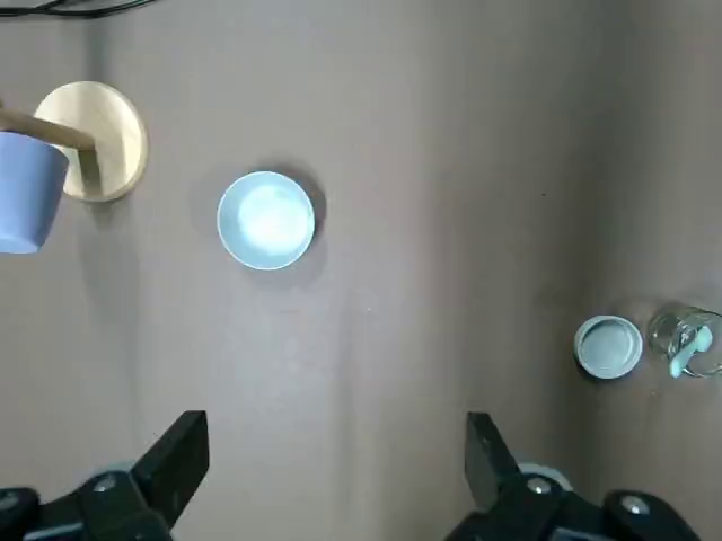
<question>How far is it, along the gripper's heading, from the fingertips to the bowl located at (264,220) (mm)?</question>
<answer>426</answer>
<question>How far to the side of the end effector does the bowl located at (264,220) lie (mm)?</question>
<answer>left: 127</answer>
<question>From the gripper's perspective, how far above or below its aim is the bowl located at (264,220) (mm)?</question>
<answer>up: 71</answer>
